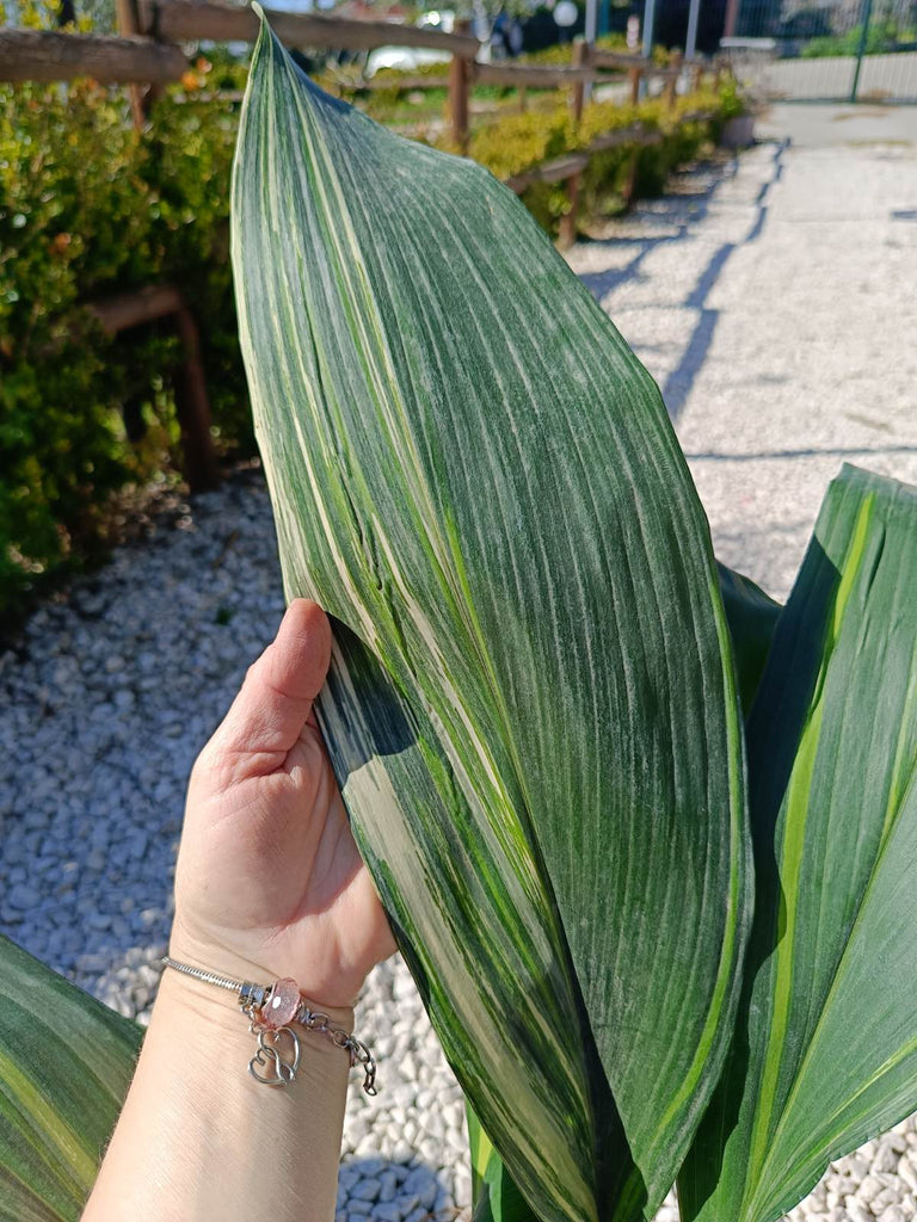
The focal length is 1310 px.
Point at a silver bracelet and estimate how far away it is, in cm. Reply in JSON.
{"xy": [277, 1028], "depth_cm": 37.4}
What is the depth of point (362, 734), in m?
0.331
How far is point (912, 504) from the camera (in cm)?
32.2
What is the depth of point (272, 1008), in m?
0.376
